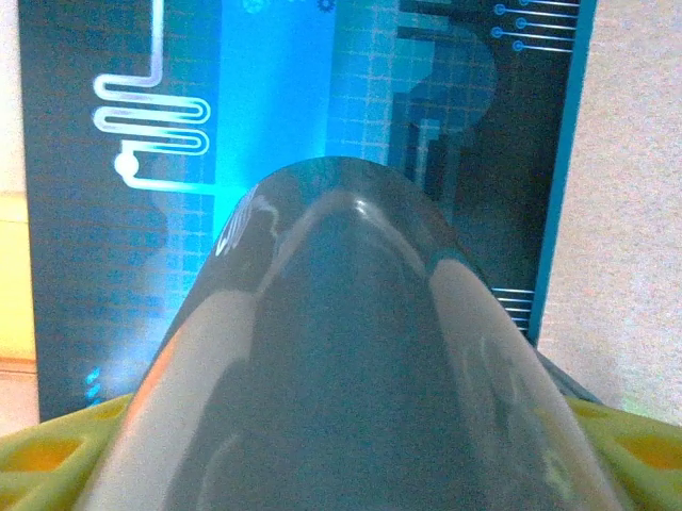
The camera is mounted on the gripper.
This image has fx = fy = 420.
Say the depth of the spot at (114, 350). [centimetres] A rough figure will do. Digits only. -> 80
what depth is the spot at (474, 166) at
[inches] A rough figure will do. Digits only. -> 29
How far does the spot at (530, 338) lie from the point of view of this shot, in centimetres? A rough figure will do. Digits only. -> 79
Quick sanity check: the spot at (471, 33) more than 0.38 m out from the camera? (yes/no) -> yes
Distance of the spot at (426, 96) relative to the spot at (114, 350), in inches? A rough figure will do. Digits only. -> 30
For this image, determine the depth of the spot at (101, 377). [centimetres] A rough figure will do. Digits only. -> 81
